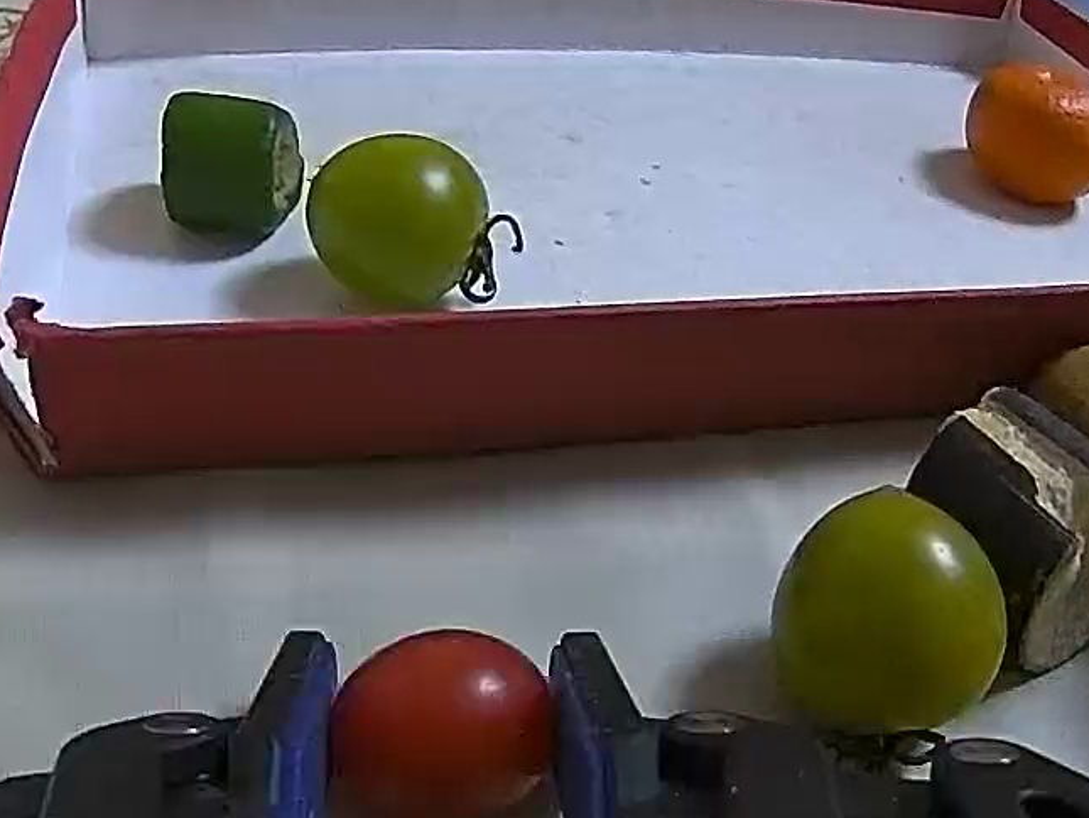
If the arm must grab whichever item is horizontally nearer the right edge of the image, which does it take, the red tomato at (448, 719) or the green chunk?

the red tomato

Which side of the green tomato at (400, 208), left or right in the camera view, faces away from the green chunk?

right

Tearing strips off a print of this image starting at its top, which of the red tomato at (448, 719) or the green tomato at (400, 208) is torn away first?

the green tomato

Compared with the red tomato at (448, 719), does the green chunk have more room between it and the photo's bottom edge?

yes

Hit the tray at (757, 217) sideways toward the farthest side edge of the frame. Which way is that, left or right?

left

